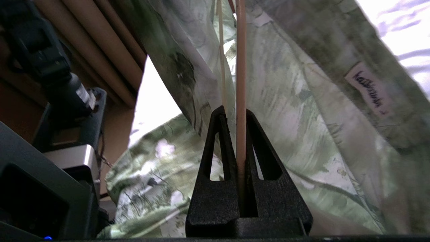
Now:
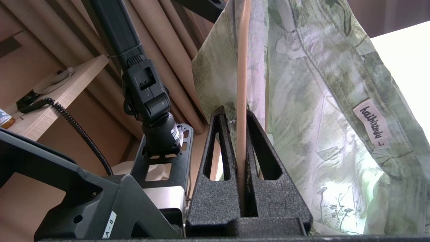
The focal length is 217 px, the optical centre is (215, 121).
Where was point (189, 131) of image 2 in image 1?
[102, 94]
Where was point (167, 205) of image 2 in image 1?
[74, 164]
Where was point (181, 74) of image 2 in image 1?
[101, 41]
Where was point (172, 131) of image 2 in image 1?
[78, 92]
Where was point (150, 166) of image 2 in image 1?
[56, 131]
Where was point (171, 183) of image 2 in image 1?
[79, 144]
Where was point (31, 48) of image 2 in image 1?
out of view
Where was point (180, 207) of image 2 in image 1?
[89, 164]
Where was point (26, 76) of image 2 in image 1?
out of view
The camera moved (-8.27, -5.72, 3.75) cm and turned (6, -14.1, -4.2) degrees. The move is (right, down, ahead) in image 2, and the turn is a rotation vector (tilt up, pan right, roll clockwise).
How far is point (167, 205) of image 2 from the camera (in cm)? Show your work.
Same point in image 1: (74, 164)
Lens distortion: small
Without the rotation = (74, 164) rotated by (-6, 14.1, 4.2) degrees = (135, 174)
Parallax in x = 135 − 167 = -32 px
Pixels from centre = 135 − 215 = -80 px
Depth = (focal length × move right − pixels from centre × move ahead) / parallax = (217 × (-8.27) − (-80) × 3.75) / (-32) = (-1794.59 − (-300)) / (-32) = -1494.59 / (-32) = 46.7 cm
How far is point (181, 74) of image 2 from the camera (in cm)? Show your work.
Same point in image 1: (101, 41)
Lens distortion: small
Without the rotation = (101, 41) rotated by (-6, 14.1, 4.2) degrees = (169, 66)
Parallax in x = 169 − 181 = -12 px
Pixels from centre = 169 − 215 = -46 px
Depth = (focal length × move right − pixels from centre × move ahead) / parallax = (217 × (-8.27) − (-46) × 3.75) / (-12) = (-1794.59 − (-172.5)) / (-12) = -1622.09 / (-12) = 135.2 cm
